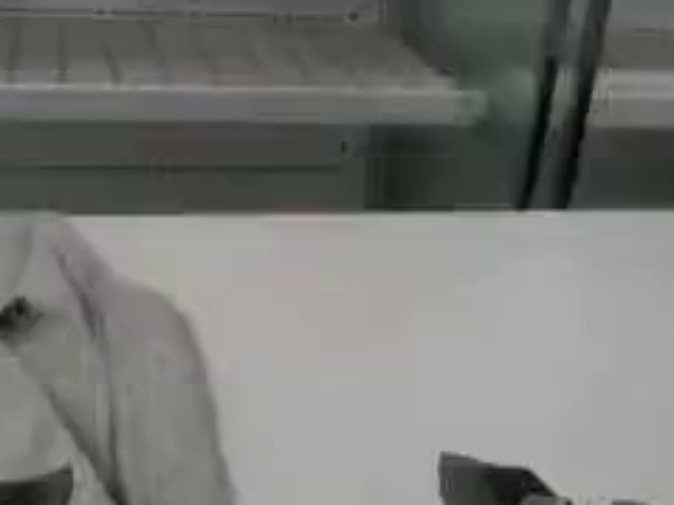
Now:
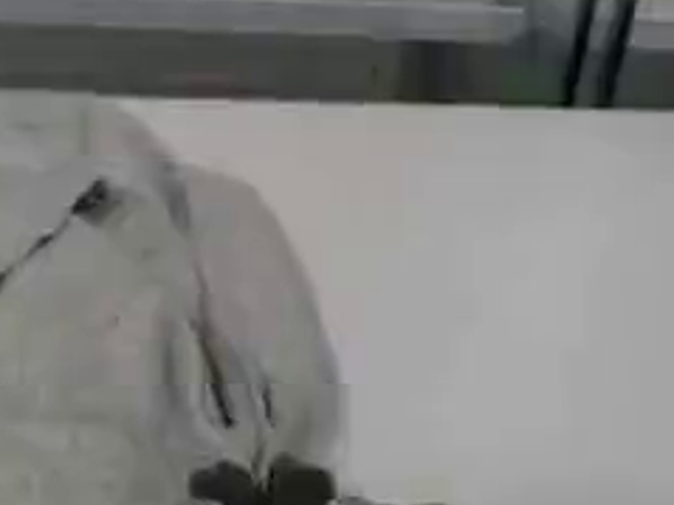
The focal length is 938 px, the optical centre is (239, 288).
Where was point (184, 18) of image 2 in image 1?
[153, 109]
